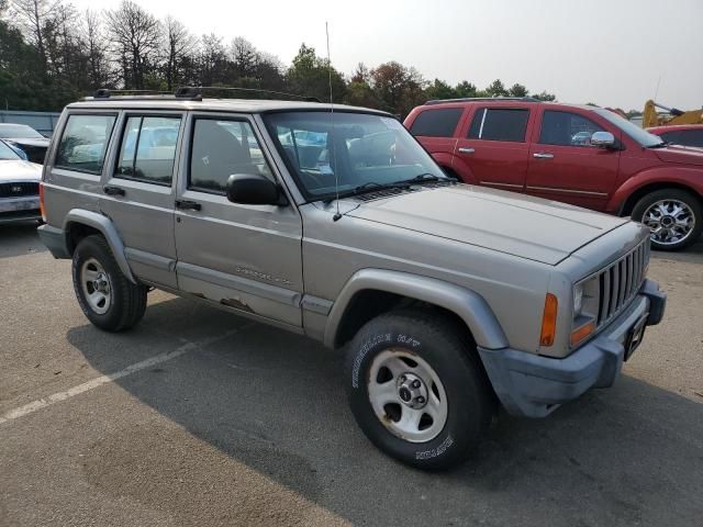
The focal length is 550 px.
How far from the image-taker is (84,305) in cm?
473

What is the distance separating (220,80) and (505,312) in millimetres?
62449

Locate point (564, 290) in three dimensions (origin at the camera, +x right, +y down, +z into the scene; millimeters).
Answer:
(915, 116, 2359)

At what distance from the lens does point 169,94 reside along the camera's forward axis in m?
4.46

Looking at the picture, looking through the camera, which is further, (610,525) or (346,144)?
(346,144)

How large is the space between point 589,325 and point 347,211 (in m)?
1.36

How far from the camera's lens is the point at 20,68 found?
45.3 metres

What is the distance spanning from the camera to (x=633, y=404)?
350 centimetres

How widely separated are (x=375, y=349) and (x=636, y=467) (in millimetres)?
1512

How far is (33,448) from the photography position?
3.05 meters

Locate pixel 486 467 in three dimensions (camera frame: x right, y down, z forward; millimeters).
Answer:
(706, 1069, 2875)

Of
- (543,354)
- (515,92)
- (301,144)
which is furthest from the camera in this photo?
(515,92)

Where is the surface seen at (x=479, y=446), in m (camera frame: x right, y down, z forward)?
(0.70, 1.00, 2.99)

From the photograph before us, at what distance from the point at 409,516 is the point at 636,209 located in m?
6.40

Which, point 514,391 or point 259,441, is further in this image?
point 259,441

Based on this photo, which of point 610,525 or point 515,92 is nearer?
point 610,525

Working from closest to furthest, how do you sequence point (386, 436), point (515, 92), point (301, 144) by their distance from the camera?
point (386, 436)
point (301, 144)
point (515, 92)

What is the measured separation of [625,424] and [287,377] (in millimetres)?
2194

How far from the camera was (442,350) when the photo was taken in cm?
260

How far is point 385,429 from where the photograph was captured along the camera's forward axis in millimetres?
2926

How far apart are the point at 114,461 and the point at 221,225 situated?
1.47m

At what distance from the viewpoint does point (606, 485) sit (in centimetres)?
274

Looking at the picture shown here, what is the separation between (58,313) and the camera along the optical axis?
5133 millimetres
